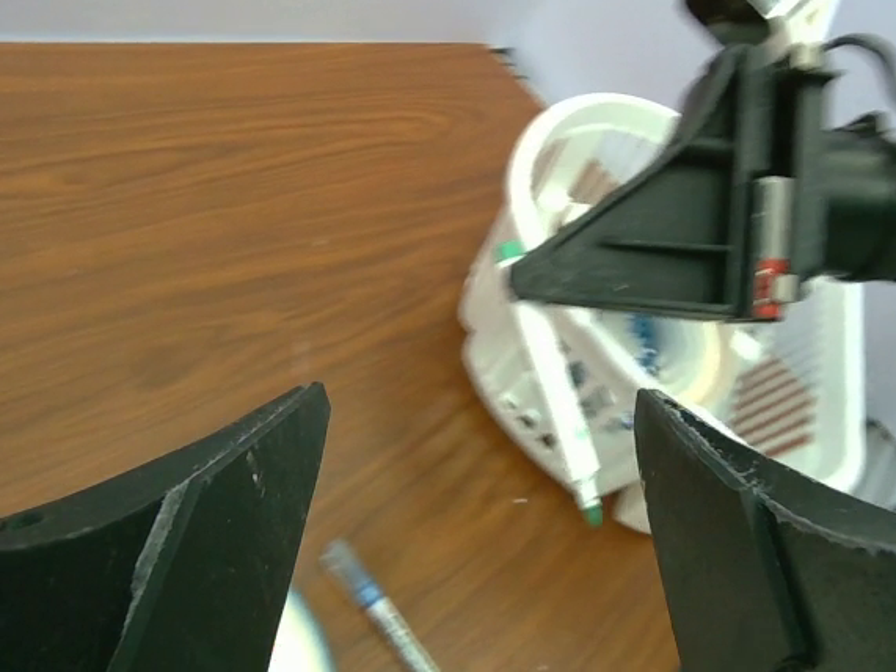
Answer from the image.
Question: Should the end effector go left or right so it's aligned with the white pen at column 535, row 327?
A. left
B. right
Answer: B

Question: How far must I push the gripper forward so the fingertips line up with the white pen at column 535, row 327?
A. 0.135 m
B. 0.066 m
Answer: B

